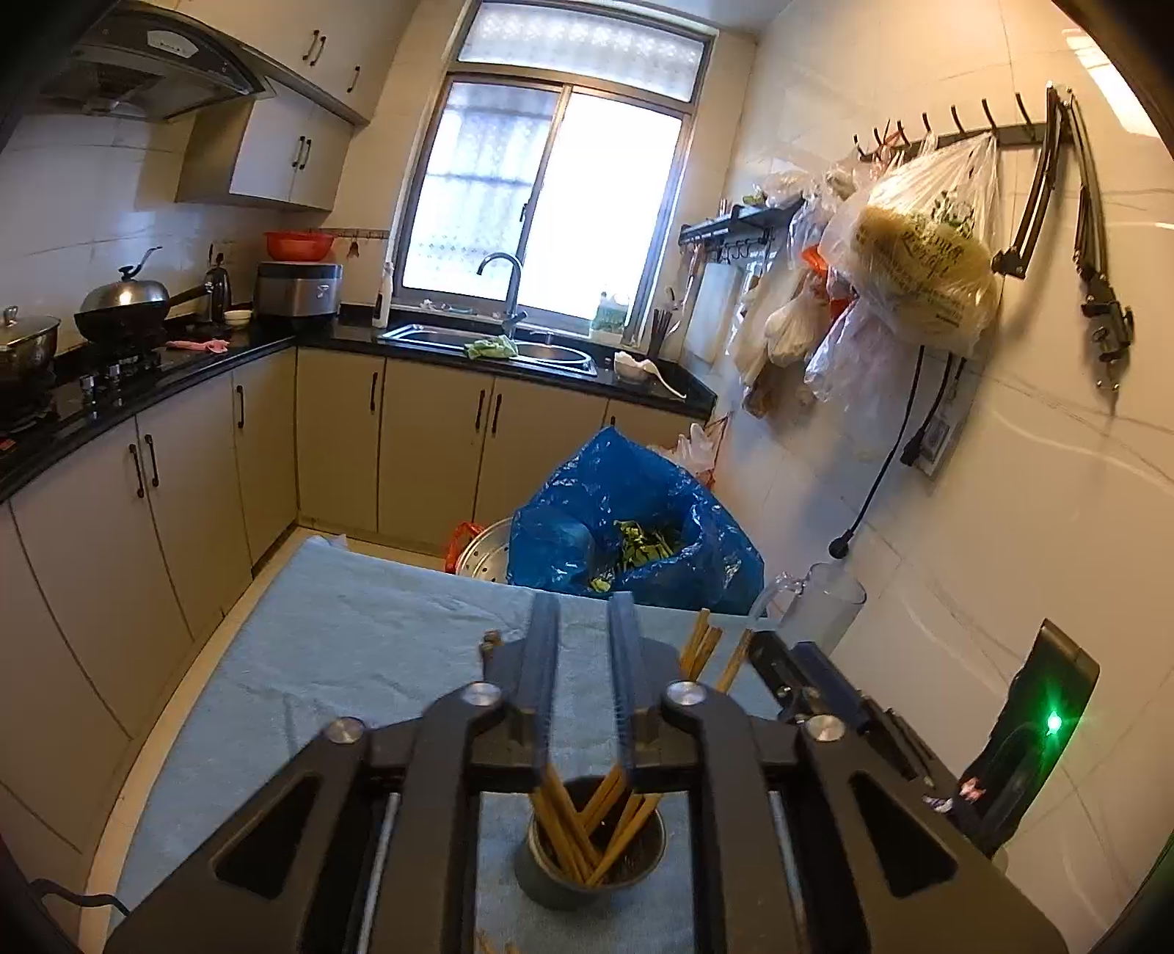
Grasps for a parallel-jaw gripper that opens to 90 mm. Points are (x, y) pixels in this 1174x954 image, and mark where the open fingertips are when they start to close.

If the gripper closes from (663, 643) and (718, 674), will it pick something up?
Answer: Yes

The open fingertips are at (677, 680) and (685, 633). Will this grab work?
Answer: Yes

